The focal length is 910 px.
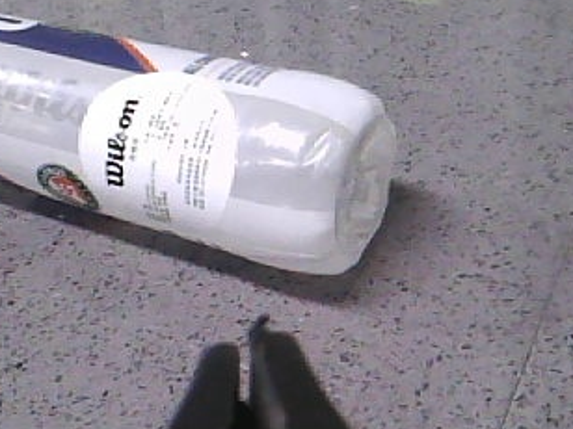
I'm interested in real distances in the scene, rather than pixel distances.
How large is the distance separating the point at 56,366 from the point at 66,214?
84 mm

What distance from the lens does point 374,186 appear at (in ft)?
1.063

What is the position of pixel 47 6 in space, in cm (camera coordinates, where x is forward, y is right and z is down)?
(54.1, -14.5, -12.6)

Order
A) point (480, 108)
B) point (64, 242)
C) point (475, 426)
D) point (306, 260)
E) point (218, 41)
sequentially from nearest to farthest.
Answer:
point (475, 426), point (306, 260), point (64, 242), point (480, 108), point (218, 41)

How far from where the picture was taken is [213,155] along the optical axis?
303 millimetres

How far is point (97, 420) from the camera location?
0.297 metres

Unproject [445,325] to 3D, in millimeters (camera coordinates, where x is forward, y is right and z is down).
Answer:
(313, 53, 37)

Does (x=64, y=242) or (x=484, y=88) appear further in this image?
(x=484, y=88)

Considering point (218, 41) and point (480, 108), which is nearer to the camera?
point (480, 108)

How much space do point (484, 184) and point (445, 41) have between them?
0.115 metres

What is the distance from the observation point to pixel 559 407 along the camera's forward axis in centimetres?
28.4

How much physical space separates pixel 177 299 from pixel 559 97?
0.194 metres

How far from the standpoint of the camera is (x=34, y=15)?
53.4 centimetres

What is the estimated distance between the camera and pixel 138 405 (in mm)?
300

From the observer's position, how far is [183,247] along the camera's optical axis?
357 mm

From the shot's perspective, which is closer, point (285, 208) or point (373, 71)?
point (285, 208)

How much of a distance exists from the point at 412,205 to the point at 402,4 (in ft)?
0.550

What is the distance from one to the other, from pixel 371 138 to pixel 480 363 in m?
0.081

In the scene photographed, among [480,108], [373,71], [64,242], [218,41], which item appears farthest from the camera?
[218,41]

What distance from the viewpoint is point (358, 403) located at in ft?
0.961

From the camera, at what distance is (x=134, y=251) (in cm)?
35.8

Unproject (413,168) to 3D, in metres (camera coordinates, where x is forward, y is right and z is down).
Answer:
(0.380, 0.053, -0.019)

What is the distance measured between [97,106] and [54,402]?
103 mm
